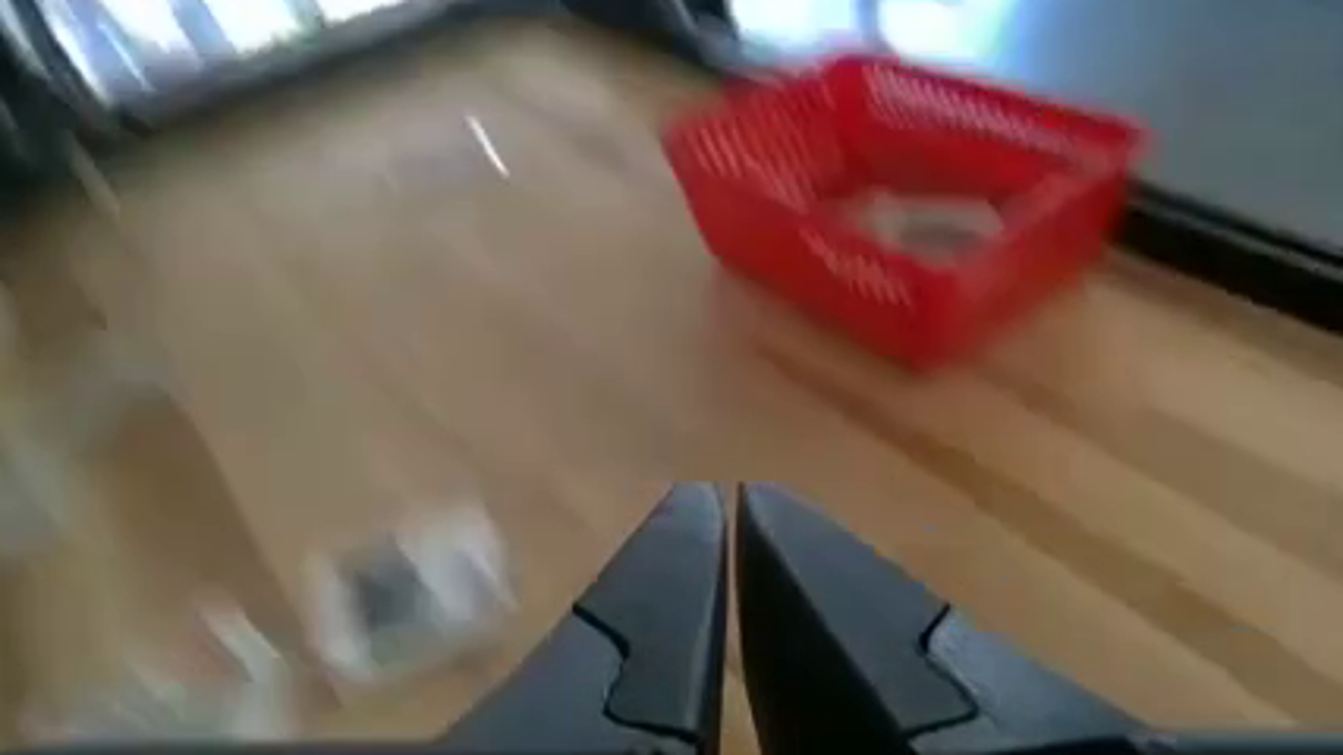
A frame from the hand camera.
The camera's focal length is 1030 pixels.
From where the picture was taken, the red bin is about 45 centimetres away.
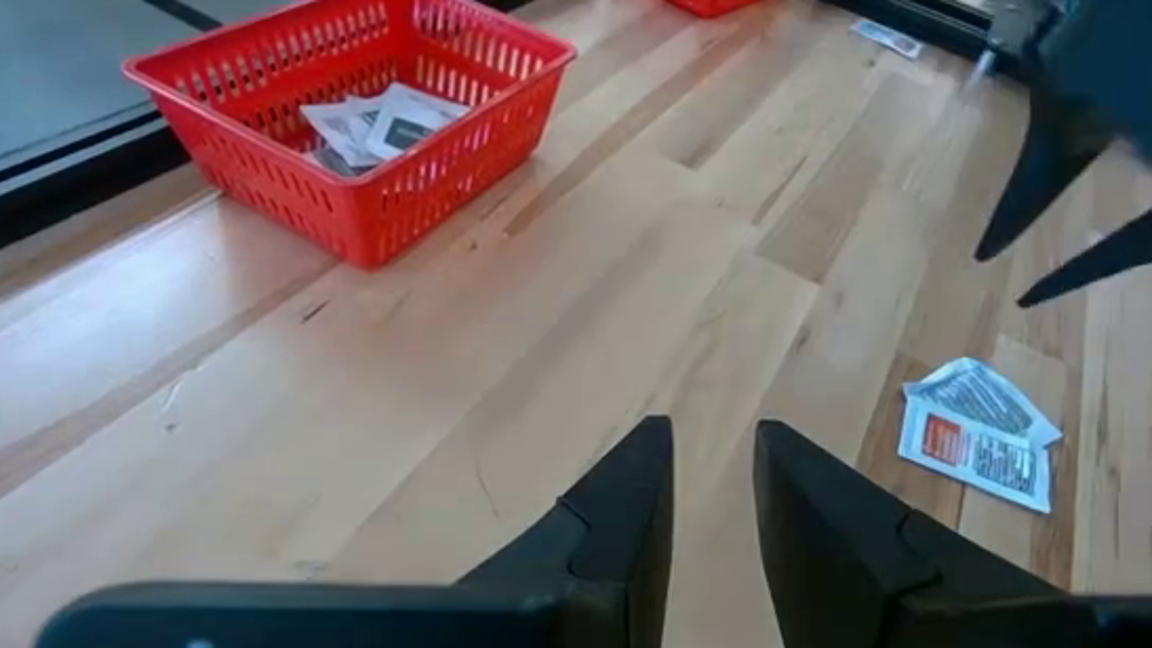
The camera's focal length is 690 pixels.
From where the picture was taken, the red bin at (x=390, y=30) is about 36 centimetres away.
